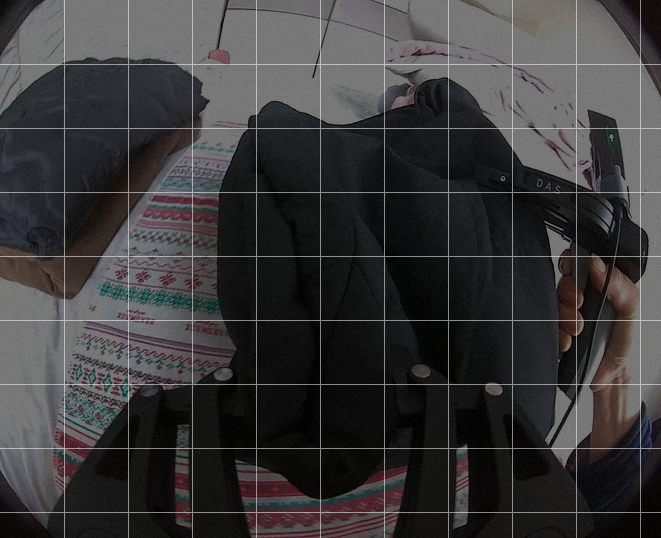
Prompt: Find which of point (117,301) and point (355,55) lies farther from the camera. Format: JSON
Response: {"answer": "point (355,55)"}

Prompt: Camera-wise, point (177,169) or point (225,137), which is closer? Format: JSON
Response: {"answer": "point (177,169)"}

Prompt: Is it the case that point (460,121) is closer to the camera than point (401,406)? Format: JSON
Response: {"answer": false}

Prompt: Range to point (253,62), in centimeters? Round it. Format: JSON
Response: {"answer_cm": 154}

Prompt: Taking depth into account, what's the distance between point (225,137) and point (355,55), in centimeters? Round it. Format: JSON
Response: {"answer_cm": 184}

